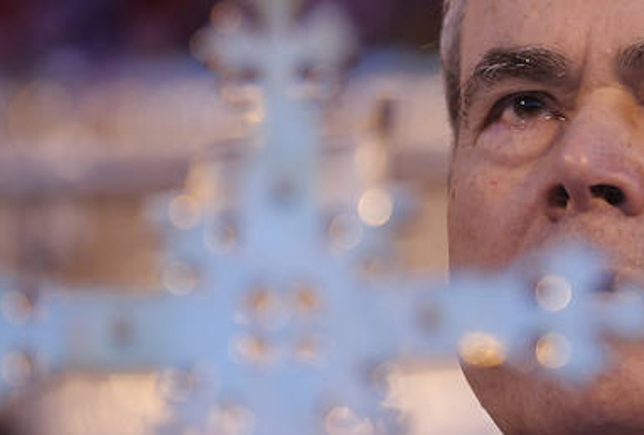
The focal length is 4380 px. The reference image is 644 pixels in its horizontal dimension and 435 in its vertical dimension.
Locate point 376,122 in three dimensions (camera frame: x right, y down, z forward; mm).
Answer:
(56, -98, 4514)

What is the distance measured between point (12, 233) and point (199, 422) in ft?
27.8

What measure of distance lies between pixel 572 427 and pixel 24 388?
0.70 metres

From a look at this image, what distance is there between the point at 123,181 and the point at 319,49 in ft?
26.9

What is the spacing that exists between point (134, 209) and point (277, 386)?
8.64 m

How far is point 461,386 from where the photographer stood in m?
11.4

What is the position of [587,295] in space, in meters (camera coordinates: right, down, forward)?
(0.20, 0.06, 3.36)

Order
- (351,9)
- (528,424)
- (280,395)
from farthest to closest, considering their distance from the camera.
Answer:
(351,9) > (528,424) > (280,395)

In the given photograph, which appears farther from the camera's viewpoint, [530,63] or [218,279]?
[530,63]

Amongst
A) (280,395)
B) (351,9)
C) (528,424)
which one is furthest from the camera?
(351,9)

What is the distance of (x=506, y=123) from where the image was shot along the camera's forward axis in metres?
4.44

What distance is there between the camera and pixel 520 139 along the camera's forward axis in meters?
4.38

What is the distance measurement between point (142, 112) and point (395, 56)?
2.41ft

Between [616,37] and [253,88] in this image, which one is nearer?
[253,88]

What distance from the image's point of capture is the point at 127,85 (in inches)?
461

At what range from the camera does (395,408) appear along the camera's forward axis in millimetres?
3466

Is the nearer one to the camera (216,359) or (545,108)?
(216,359)

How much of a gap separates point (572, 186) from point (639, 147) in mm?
115

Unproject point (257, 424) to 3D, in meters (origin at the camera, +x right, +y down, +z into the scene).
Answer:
(-0.05, 0.16, 3.45)

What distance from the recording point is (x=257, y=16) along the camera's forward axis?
3.80m

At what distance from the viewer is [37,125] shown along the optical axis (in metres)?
11.7

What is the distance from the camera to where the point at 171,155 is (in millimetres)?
11732

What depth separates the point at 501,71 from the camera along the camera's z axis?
14.4 feet
